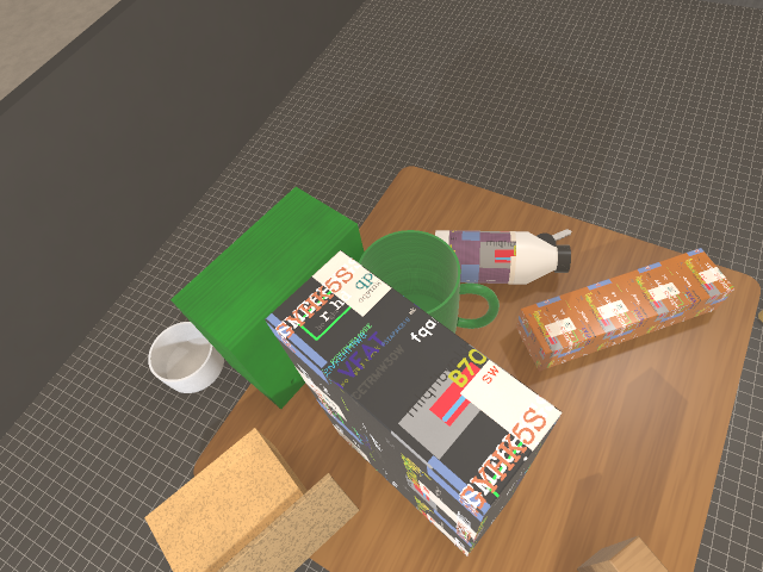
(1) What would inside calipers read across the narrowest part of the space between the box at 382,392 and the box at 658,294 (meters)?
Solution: 0.116
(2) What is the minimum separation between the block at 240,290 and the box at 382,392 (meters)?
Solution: 0.066
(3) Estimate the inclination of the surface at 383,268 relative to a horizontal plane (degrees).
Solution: 89
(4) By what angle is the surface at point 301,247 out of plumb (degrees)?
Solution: 90
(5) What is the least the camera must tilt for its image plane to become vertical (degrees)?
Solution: 58
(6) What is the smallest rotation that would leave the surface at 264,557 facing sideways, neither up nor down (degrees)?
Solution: 17
